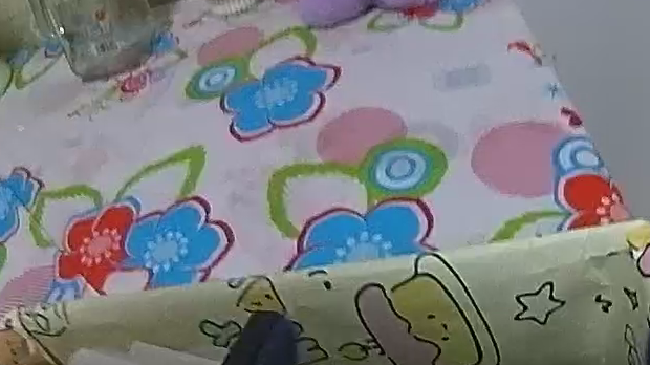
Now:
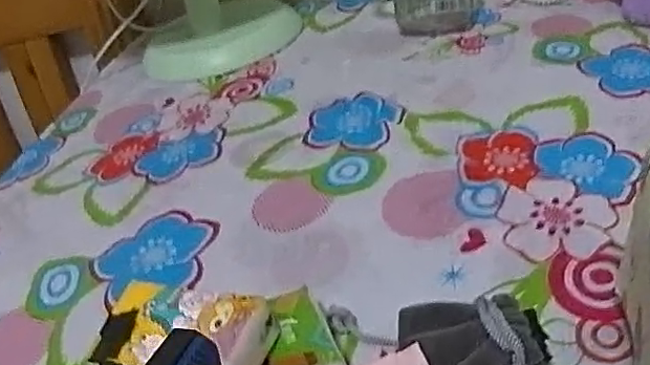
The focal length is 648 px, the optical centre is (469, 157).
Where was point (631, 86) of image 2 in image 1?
[264, 121]
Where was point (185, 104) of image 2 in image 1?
out of view
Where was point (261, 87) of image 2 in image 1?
out of view
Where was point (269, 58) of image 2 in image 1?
out of view
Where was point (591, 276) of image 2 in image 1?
out of view
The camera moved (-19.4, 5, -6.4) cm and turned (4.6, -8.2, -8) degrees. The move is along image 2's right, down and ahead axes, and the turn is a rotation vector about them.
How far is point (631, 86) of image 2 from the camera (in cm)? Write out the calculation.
Same point in image 1: (264, 121)
Lens distortion: too large to triangulate
Depth ~ 48.0 cm
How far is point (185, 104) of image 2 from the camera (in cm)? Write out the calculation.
Same point in image 1: out of view, so can't triangulate
Depth ~ 52.7 cm
